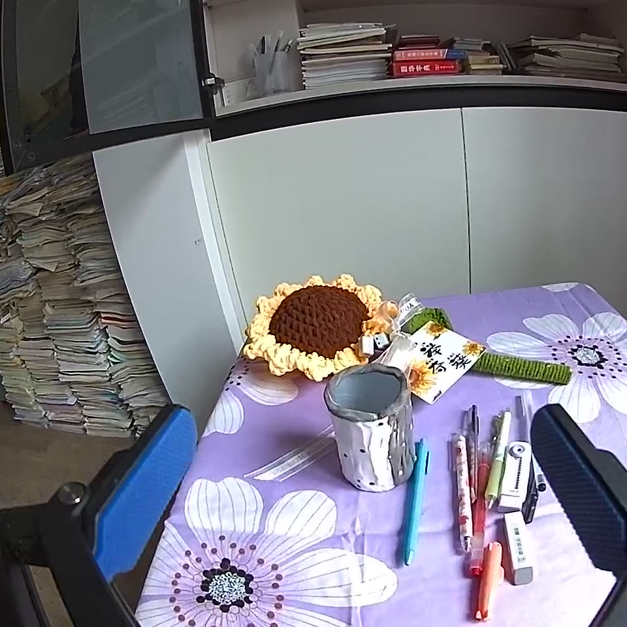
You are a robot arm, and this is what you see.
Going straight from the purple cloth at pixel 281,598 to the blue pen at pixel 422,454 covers 18.9cm.
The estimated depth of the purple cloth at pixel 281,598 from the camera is 23.4cm.
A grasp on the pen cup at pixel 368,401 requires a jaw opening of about 6.3cm.
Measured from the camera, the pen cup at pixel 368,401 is 34.0cm away.
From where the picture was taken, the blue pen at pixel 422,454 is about 35.9cm away.
